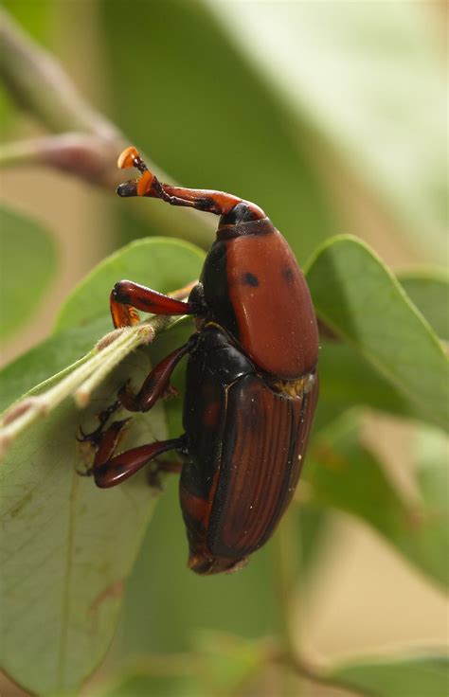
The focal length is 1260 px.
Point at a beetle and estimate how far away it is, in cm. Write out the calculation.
Pixel: (224, 379)
Edges: (224, 193), (227, 568)
Apparent size = √((227 - 224)² + (568 - 193)²) = 375 px
Real size ≈ 2.8 cm
Distance from the camera = focal length · real size / apparent size = 1260 · 2.8 / 375 = 9.4 cm
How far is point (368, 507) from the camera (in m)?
0.132
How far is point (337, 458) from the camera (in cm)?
13.2
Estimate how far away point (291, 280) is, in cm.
9.0
